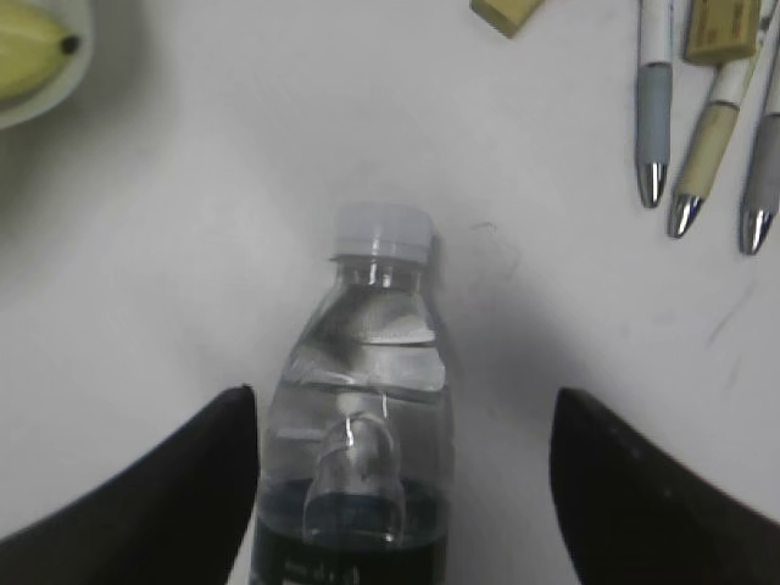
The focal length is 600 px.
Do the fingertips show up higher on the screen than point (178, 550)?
Yes.
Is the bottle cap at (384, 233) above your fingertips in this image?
Yes.
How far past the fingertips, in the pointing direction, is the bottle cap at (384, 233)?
I'd say 3.8 in.
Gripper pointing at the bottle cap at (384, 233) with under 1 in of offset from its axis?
yes
